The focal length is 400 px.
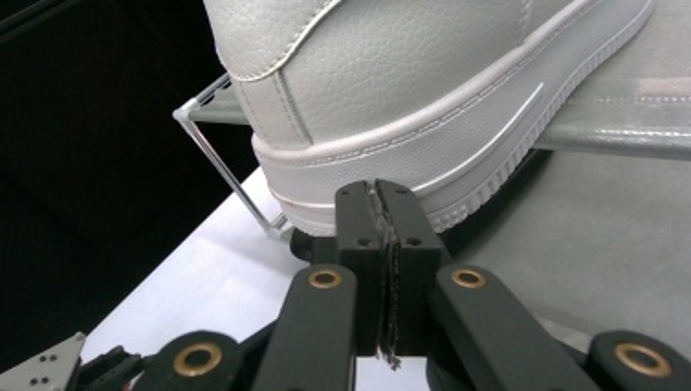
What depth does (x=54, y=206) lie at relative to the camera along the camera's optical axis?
42.62 inches

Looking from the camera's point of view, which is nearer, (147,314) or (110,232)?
(147,314)

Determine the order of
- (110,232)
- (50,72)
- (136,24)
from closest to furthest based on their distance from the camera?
1. (50,72)
2. (136,24)
3. (110,232)

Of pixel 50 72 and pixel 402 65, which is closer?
pixel 402 65

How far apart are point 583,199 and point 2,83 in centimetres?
122.2

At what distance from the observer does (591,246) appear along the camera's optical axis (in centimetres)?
31.2

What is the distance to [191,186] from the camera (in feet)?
4.381

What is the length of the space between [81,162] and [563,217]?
1.209 metres

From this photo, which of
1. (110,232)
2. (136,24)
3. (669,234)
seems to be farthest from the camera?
(110,232)

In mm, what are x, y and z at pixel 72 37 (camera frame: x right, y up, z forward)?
(-705, 407, 999)

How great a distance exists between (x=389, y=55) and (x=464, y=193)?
0.056m

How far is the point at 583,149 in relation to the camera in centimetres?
14.4

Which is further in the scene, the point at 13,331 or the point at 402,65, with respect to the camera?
the point at 13,331

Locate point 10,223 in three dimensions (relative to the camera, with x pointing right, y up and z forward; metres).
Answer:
(-0.880, -0.072, 1.017)

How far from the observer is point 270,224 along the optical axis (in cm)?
50.1

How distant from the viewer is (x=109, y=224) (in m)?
1.188

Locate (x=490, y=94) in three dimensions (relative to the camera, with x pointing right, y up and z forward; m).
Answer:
(0.041, 0.028, 0.113)

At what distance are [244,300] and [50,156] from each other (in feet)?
3.089

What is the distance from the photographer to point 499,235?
35.5cm

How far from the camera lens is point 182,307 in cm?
48.1

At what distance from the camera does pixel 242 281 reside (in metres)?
0.467

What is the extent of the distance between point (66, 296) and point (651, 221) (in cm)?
135.6

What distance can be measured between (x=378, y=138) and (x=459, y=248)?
25.9cm
